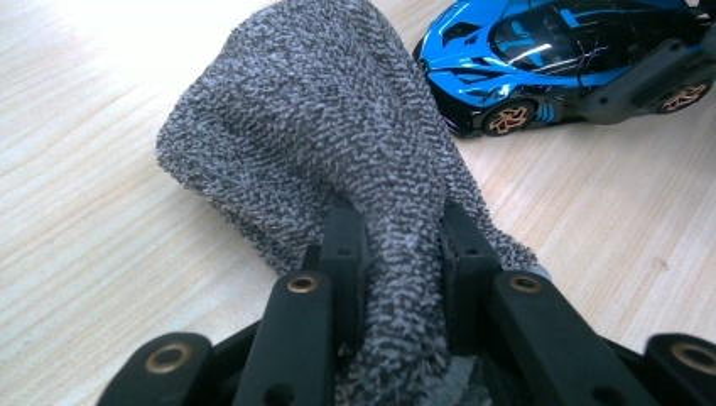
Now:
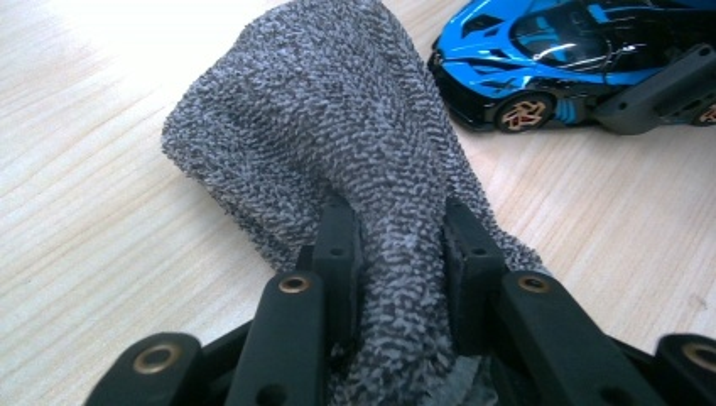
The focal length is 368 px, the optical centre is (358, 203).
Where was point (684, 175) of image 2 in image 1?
[652, 154]
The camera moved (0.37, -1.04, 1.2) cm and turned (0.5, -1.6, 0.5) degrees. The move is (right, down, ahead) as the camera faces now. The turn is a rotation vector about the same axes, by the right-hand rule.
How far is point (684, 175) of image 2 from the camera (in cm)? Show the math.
Match in image 1: (652, 154)
Lens distortion: small
Corrected for the turn = (652, 154) rotated by (-0.5, 1.6, -0.5) degrees = (668, 154)
Disparity in y = 154 − 175 = -21 px
Pixels from centre = 154 − 203 = -49 px
Depth = (focal length × move down − pixels from centre × move ahead) / disparity = (368 × (-1.04) − (-49) × 1.2) / (-21) = (-382.72 − (-58.8)) / (-21) = -323.92 / (-21) = 15.4 cm
